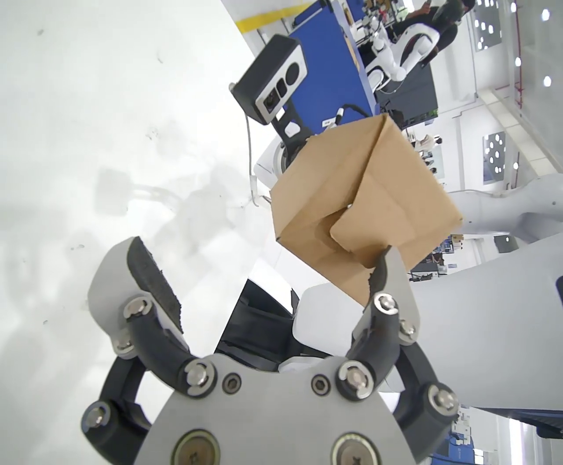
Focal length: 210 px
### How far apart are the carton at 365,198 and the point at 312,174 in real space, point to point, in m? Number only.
0.037

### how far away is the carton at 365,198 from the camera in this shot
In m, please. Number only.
0.109

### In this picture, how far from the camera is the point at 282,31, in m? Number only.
2.175

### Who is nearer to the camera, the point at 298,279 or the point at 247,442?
point at 247,442

